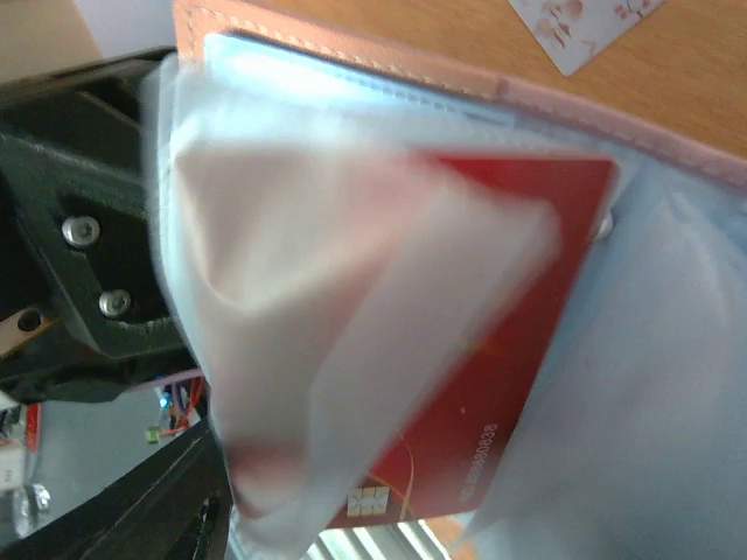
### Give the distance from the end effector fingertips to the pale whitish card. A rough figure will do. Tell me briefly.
About 9 inches.

